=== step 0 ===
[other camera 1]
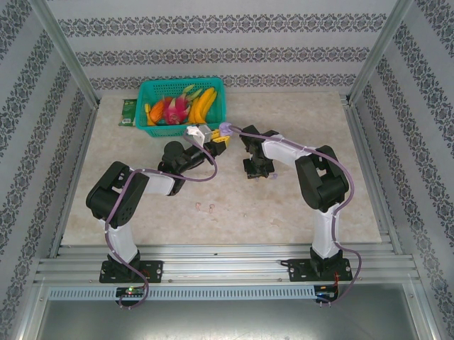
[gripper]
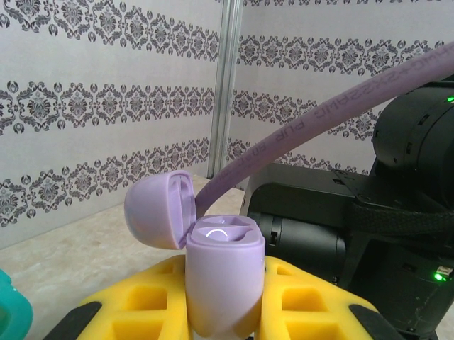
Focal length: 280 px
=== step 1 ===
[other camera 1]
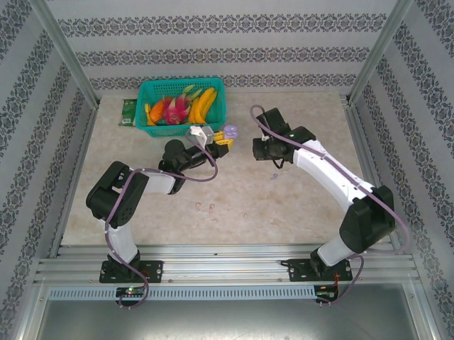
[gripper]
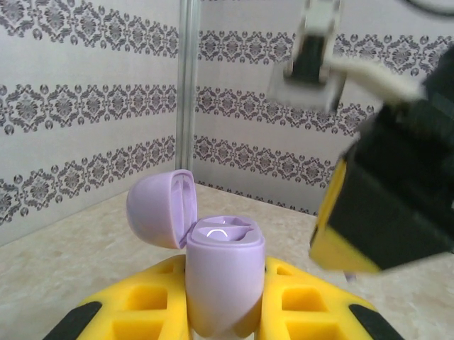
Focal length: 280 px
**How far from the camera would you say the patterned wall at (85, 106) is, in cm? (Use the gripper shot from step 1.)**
It's roughly 50.5cm from the lens.

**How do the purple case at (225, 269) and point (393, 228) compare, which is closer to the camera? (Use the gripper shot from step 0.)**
The purple case at (225, 269) is nearer the lens.

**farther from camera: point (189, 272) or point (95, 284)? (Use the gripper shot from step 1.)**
Farther: point (95, 284)

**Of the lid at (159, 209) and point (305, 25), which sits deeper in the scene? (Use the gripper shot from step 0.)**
Point (305, 25), it's more distant.

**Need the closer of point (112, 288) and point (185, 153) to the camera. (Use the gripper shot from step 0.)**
Point (112, 288) is closer to the camera.

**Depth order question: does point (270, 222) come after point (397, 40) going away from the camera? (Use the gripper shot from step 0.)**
No.

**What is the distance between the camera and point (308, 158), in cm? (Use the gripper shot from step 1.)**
66.3cm, roughly.

